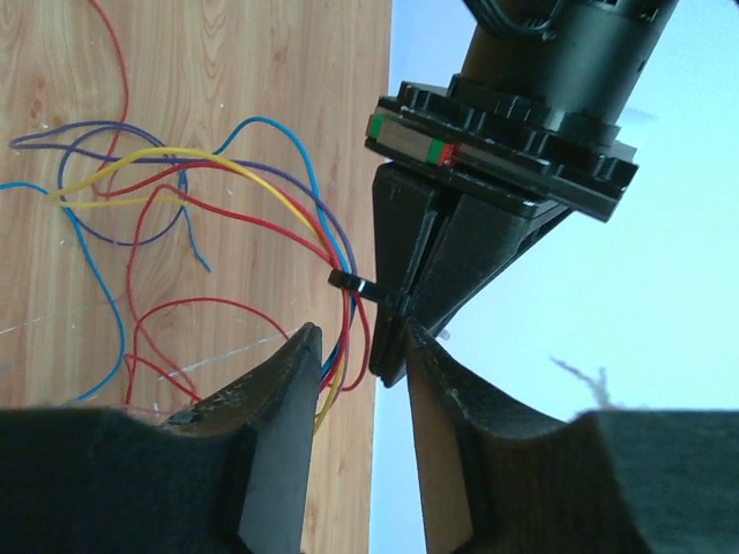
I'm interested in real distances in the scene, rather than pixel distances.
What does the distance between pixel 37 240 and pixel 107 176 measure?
0.180ft

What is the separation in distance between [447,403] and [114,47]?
0.286 metres

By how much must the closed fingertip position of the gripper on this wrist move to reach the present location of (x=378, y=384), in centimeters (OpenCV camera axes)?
(2.3, 13.2, 46.5)

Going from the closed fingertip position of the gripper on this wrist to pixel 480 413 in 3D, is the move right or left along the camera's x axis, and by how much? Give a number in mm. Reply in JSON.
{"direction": "right", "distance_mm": 26}

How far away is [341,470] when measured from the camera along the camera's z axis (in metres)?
0.524

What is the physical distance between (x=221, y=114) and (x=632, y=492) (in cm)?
35.8

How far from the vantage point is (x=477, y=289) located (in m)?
0.140

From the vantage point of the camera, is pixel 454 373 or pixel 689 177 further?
pixel 689 177

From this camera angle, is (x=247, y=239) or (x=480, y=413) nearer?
(x=480, y=413)

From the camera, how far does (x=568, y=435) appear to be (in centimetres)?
4.1

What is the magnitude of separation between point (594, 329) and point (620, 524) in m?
0.543

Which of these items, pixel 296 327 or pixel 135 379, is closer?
pixel 135 379

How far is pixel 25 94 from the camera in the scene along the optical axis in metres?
0.220

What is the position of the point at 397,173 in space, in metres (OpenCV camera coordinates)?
(0.010, -0.033, 0.147)

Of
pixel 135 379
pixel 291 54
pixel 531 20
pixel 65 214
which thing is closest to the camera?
pixel 531 20

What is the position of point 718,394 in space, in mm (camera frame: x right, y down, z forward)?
(365, 124, 459)

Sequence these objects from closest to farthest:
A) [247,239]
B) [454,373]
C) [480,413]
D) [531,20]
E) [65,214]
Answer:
[480,413] < [454,373] < [531,20] < [65,214] < [247,239]

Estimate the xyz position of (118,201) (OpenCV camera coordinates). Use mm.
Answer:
(-148, -43, 266)

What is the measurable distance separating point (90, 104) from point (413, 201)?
21.1 cm

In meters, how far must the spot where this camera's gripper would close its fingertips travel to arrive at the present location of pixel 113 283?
0.184

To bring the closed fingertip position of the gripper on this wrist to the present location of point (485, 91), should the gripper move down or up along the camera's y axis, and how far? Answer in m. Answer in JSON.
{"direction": "up", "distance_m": 0.077}

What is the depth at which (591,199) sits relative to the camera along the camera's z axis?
4.74 inches

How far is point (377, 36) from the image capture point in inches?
23.07

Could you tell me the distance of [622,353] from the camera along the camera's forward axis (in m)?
0.504

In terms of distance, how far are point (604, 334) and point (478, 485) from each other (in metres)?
0.520

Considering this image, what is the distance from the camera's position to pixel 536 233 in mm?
185

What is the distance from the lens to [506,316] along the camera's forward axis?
1.857 ft
